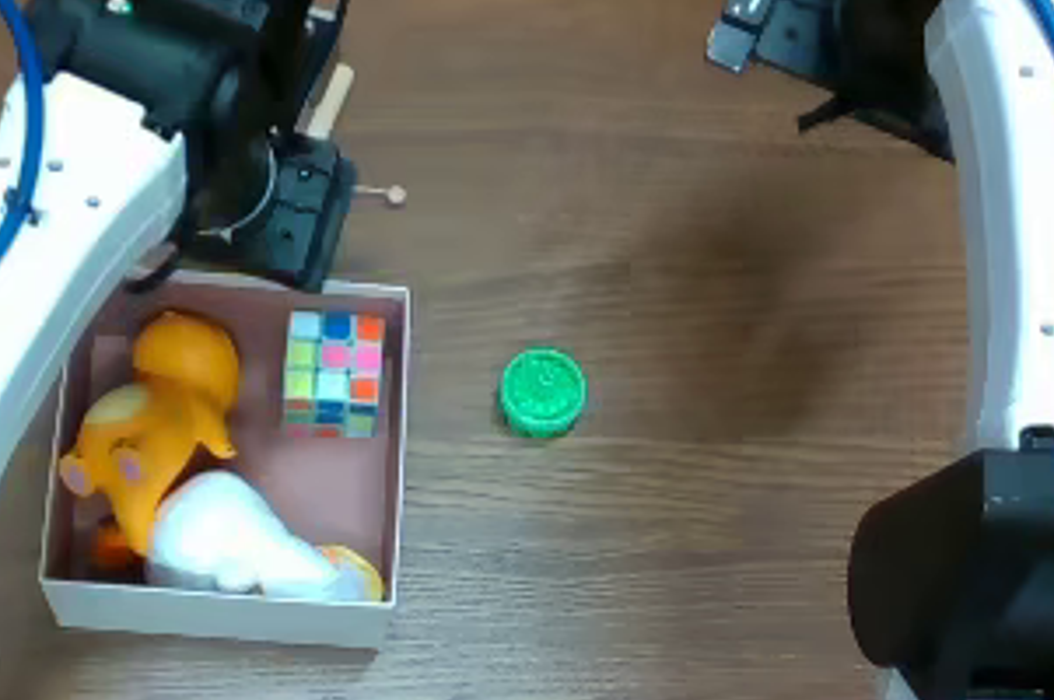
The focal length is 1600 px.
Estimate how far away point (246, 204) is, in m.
0.71
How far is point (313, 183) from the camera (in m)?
0.74
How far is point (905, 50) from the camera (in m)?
0.69
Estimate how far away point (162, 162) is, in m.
0.55
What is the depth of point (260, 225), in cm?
74.3
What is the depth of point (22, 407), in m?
0.54
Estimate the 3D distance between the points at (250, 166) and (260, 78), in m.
0.09
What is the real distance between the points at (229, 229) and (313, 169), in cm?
5.1
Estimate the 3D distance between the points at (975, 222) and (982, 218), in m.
0.006
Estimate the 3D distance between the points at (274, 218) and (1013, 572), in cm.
35.8
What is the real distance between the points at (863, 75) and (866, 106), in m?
0.03
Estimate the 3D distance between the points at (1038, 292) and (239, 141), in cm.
28.9
